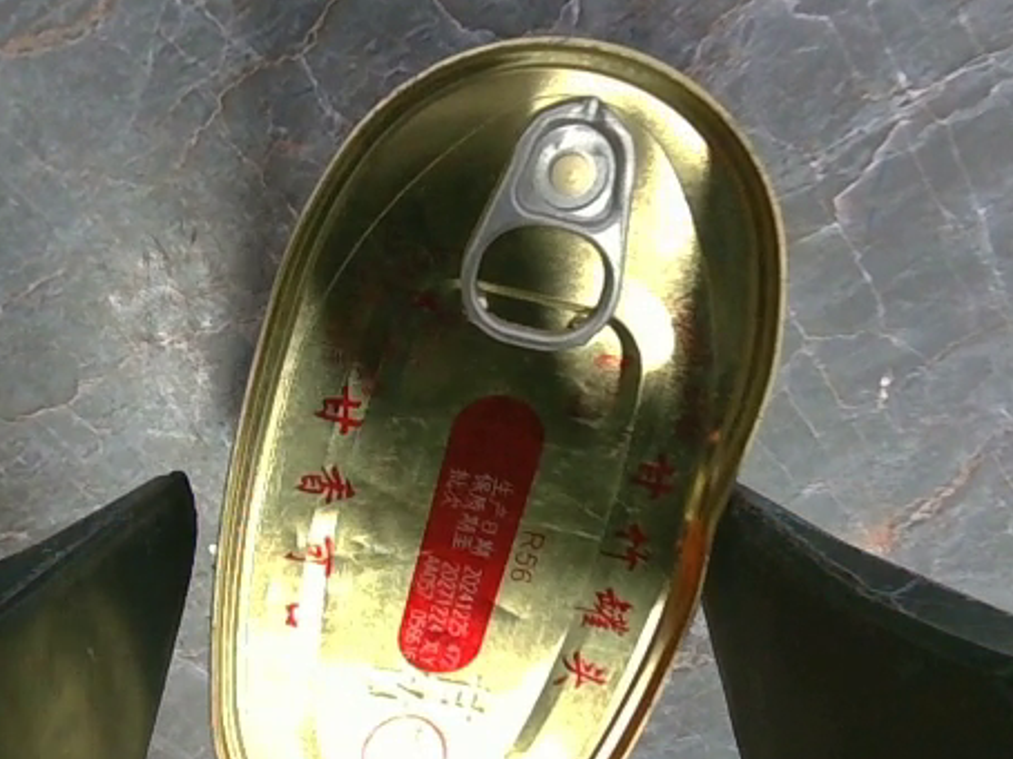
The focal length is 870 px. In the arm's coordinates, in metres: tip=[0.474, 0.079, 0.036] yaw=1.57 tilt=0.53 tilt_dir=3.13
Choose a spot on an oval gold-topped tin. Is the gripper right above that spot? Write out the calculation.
Oval gold-topped tin: at (474, 505)
Spot straight below the gripper: (439, 505)
Offset right in the picture ≈ 0.005 m
Offset up in the picture ≈ 0.009 m
Picture right, in the arm's axes = (cos(yaw), sin(yaw)) = (cos(1.57), sin(1.57)) = (0.001, 1.000)
Picture up, in the arm's axes = (-sin(yaw), cos(yaw)) = (-1.000, 0.001)
Move = offset right × picture right + offset up × picture up = 0.005 × (0.001, 1.000) + 0.009 × (-1.000, 0.001) = (-0.009, 0.005) m
Target = tip + move = (0.474, 0.079) + (-0.009, 0.005) = (0.465, 0.084) m
Distance to move = √((-0.009)² + 0.005²) = 0.010 m
Lined up (within 0.02 m)? 0.010 < 0.02, so yes
